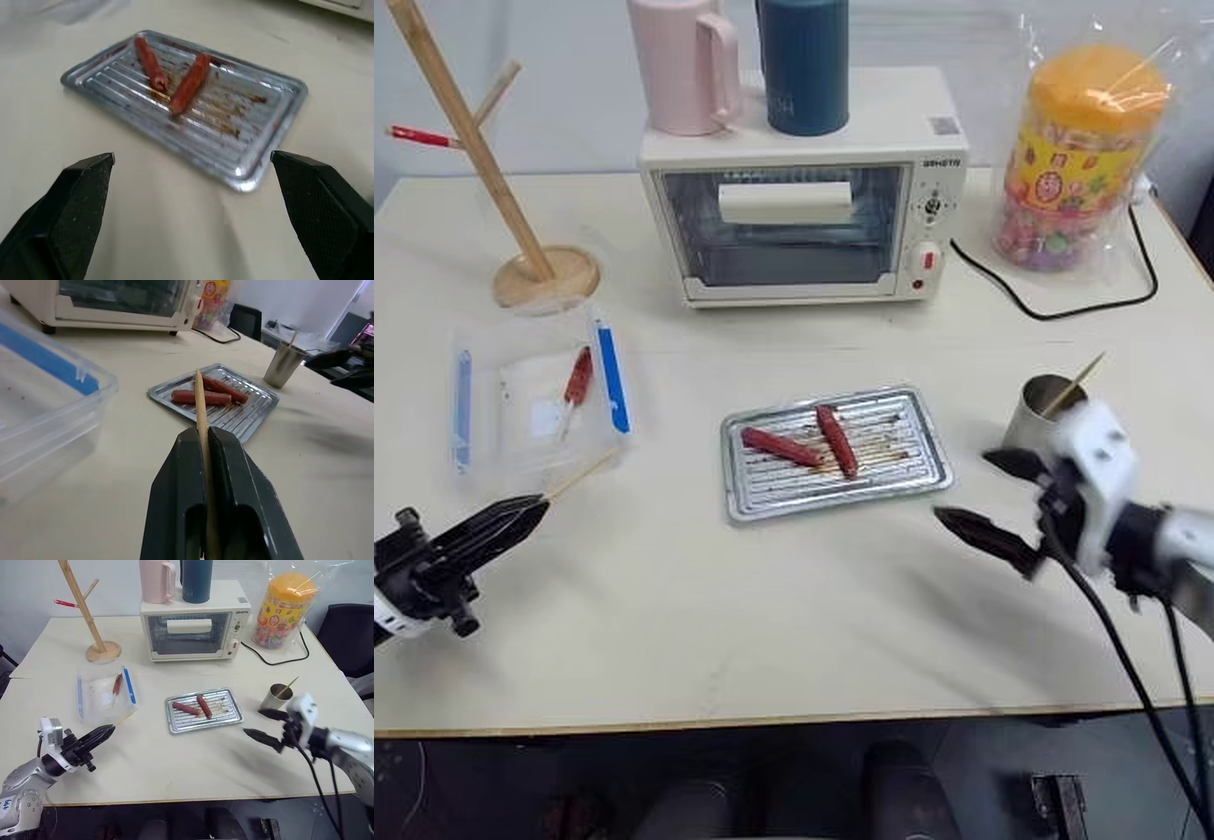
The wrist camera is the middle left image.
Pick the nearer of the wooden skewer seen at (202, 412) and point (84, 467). wooden skewer seen at (202, 412)
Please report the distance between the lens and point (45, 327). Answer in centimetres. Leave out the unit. 35.0
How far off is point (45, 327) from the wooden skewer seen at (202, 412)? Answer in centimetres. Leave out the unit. 35.9
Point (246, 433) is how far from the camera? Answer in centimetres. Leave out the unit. 30.2
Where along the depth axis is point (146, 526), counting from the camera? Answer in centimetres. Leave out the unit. 5.8
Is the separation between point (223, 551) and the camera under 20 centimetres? Yes
